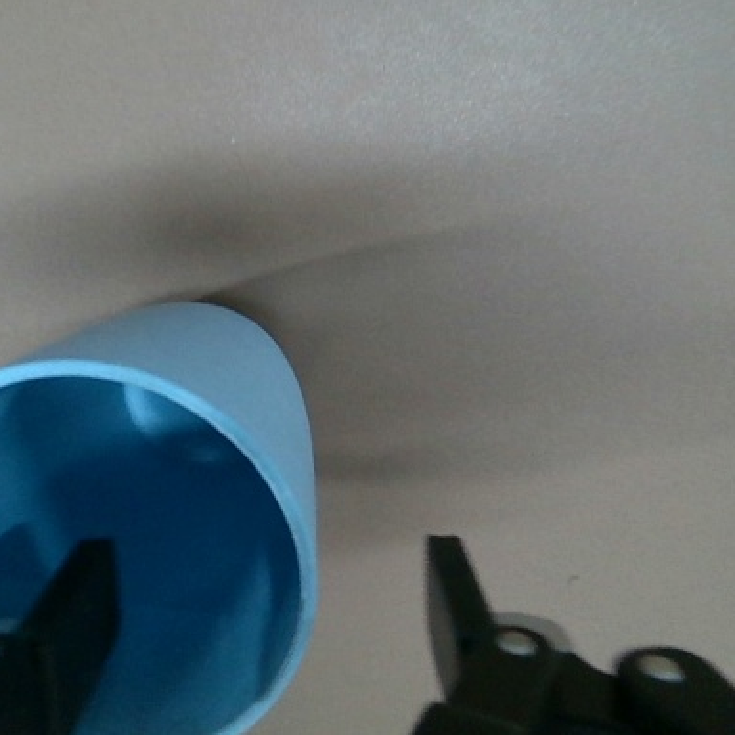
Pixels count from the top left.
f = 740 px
Which direction along each gripper axis, and how far, to get the fingertips on the cup located at (203, 450) (millimetres)? Just the number. Count right and down and forward as positive. -> -24, -5, 67
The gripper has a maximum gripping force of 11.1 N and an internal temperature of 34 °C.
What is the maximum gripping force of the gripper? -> 11.1 N
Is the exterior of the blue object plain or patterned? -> Plain
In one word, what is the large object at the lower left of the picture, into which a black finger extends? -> Cup
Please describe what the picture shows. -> The picture shows a light blue cup on a plain greyish-beige surface, with the black fingers of a gripper at the bottom, one of them reaching into the cup.
